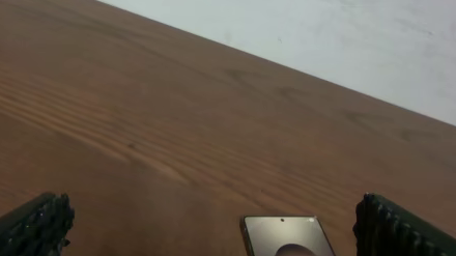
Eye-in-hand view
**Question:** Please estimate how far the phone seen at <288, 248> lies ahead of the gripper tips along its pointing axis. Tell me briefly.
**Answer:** The phone seen at <288, 248>: 12.4cm.

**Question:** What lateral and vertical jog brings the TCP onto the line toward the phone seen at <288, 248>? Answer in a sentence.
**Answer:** Jog 6.2cm right and 16.7cm down.

